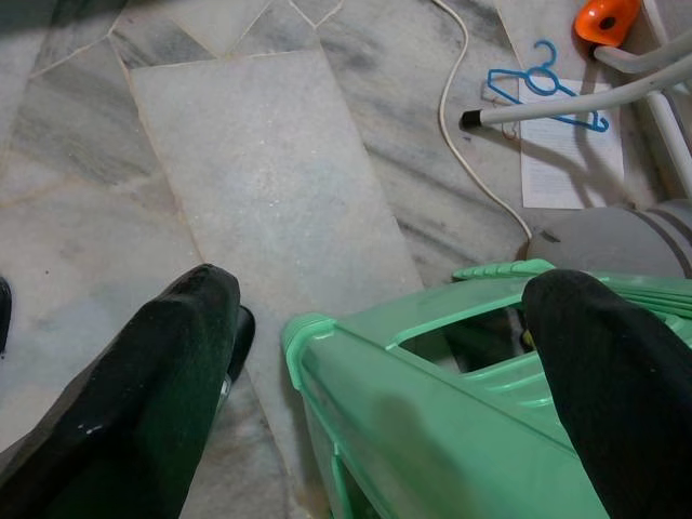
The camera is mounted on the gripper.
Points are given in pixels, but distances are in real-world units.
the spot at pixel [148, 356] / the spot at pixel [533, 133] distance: 806 mm
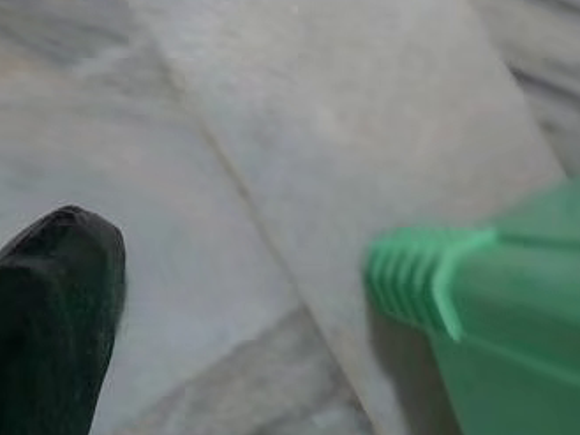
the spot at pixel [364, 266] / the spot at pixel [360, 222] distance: 41 mm
